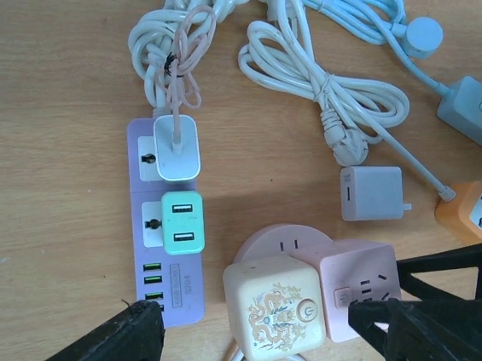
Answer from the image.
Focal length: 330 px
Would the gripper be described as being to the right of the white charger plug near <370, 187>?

Nope.

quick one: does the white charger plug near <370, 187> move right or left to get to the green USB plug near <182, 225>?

Left.

